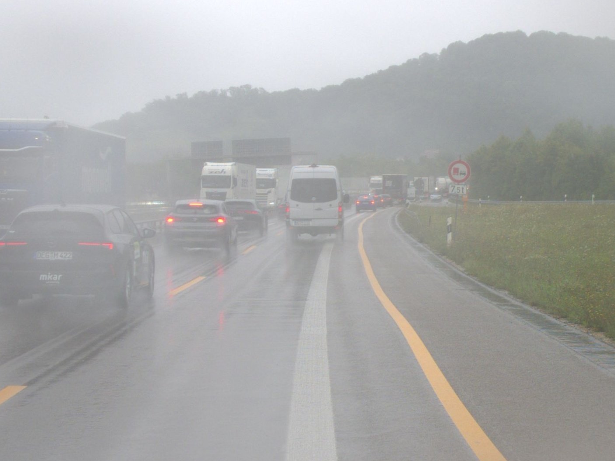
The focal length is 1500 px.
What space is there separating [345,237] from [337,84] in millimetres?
4880

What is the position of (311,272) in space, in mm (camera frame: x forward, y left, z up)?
(50280, -127, -1400)

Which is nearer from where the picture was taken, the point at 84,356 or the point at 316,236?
the point at 84,356

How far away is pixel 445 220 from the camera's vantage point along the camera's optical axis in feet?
158

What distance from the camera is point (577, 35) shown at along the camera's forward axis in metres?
47.1

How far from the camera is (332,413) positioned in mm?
10785

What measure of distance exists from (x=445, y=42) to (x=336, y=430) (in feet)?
127

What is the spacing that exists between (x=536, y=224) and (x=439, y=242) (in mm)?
3154

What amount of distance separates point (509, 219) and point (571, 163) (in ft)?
8.74

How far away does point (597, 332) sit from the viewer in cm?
1857

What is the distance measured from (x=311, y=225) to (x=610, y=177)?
9994 mm

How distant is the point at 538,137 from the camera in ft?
156

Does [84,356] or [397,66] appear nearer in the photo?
[84,356]

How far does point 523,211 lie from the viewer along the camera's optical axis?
47802mm

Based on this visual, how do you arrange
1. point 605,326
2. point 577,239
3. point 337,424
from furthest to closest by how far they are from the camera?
point 577,239
point 605,326
point 337,424

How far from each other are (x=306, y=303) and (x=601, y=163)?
10.9 meters

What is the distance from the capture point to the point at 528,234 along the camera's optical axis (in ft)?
156

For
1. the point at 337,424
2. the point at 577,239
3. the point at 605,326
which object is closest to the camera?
the point at 337,424

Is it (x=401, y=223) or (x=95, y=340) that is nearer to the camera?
(x=95, y=340)

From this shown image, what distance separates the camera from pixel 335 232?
4834 centimetres

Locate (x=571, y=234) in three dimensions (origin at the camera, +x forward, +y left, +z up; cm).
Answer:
(4756, -838, -14)

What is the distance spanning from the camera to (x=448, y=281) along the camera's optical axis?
157ft

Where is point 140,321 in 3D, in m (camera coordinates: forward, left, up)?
(18.68, 2.07, -1.13)
